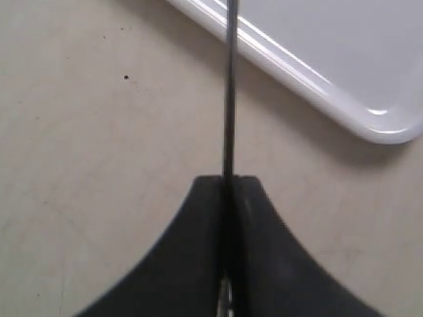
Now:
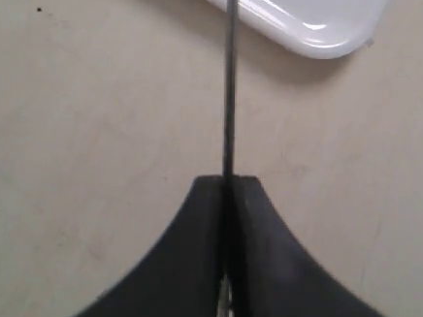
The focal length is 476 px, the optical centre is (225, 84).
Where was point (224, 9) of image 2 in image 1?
[291, 88]
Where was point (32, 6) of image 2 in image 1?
[120, 74]
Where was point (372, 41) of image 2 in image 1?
out of view
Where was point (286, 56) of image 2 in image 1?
[347, 138]
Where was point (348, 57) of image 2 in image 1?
[408, 145]
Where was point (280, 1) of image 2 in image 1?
[344, 85]
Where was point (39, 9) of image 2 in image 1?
[126, 77]
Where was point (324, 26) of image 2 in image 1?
[385, 112]
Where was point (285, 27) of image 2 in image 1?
[348, 110]
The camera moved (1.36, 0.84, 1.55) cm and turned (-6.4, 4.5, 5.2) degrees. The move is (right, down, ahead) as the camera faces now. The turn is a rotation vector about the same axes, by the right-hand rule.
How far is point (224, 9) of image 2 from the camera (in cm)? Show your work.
Match in image 1: (291, 88)
Lens distortion: small
With the camera's turn undone = (291, 88) rotated by (6.4, -4.5, -5.2) degrees = (251, 31)
Shift in x = 251 - 224 = 27 px
Pixels from centre = 251 - 225 = 26 px
Depth = (focal length × move right - pixels from centre × move ahead) / shift = (476 × 1.36 - 26 × 1.55) / 27 = (647.36 - 40.3) / 27 = 607.06 / 27 = 22.5 cm
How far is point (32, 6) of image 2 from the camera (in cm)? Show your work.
Match in image 1: (120, 74)
Lens distortion: small
With the camera's turn undone = (120, 74) rotated by (6.4, -4.5, -5.2) degrees = (76, 31)
Shift in x = 76 - 32 = 44 px
Pixels from centre = 76 - 225 = -149 px
Depth = (focal length × move right - pixels from centre × move ahead) / shift = (476 × 1.36 - (-149) × 1.55) / 44 = (647.36 - (-230.95)) / 44 = 878.31 / 44 = 20.0 cm
